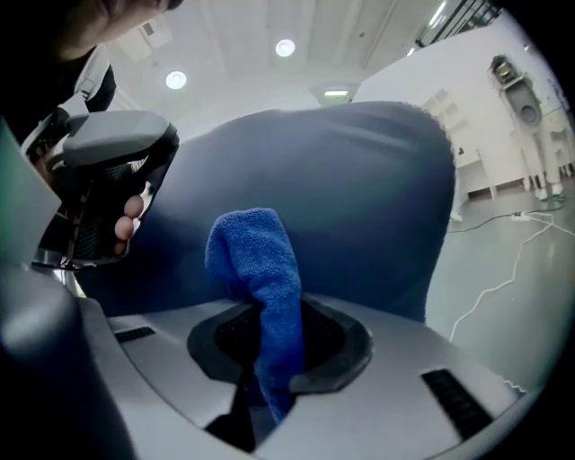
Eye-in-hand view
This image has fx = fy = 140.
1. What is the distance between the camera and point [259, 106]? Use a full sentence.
From the viewpoint of this photo, point [259, 106] is 3.25 m away.
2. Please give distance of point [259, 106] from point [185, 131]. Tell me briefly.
Straight-line distance, point [259, 106] to point [185, 131]: 2.38 m.
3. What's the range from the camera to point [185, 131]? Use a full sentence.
The depth at point [185, 131] is 3.07 m.
